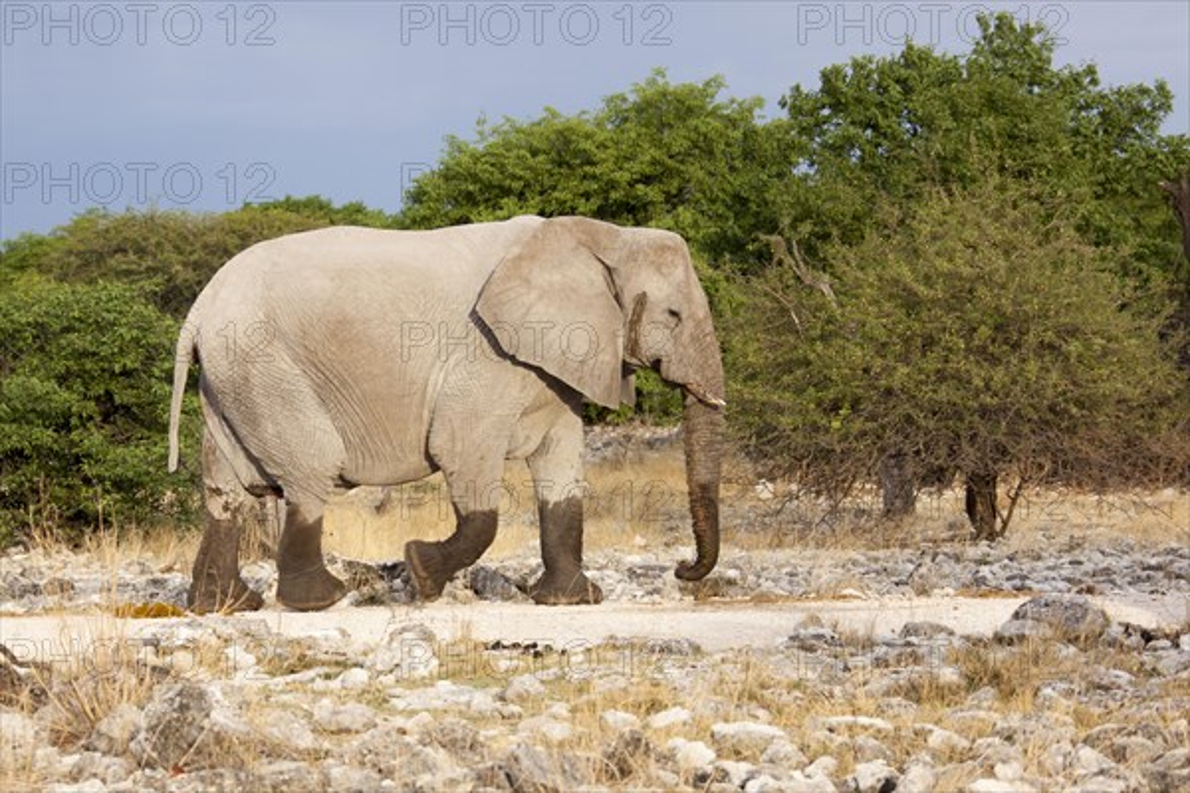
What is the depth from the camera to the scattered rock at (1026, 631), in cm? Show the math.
Edges: (995, 631), (1052, 631)
Actual size parallel to the image plane ≈ 32.8 cm
Apparent size = 1052 − 995 = 57 px
Focal length ≈ 3800 px
Distance from the camera = focal length × actual size ÷ apparent size = 3800 × 32.8 ÷ 57 = 2186.7 cm
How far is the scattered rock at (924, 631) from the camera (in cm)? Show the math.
Edges: (899, 633), (955, 633)
Actual size parallel to the image plane ≈ 34.2 cm
Apparent size = 955 − 899 = 56 px
Distance from the camera = focal length × actual size ÷ apparent size = 3800 × 34.2 ÷ 56 = 2320.7 cm
